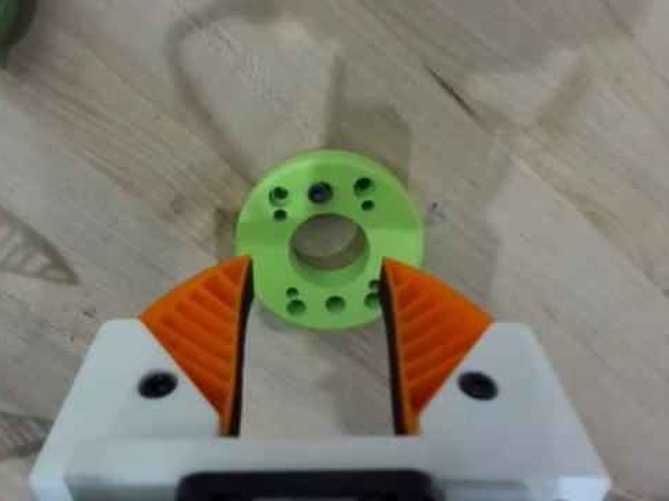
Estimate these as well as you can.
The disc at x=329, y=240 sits 10.3 inches from the camera.
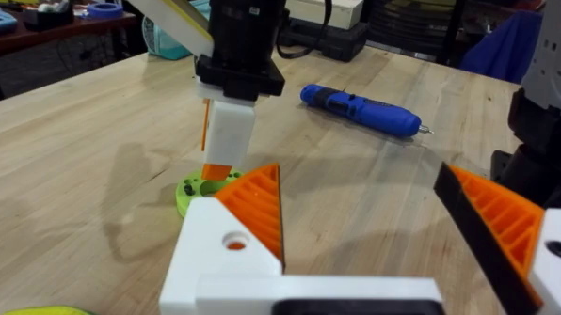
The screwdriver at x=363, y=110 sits 22.6 inches from the camera.
